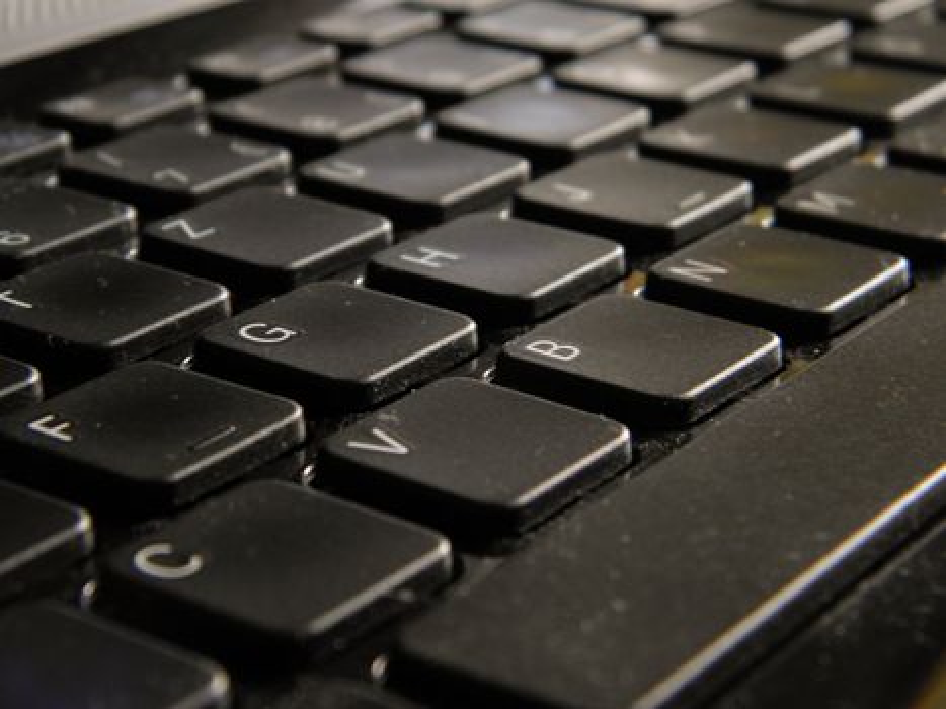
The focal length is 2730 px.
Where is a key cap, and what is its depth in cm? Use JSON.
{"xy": [276, 572], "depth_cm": 14.2}
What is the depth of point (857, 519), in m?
0.151
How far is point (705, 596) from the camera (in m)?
0.143
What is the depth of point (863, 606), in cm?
14.5
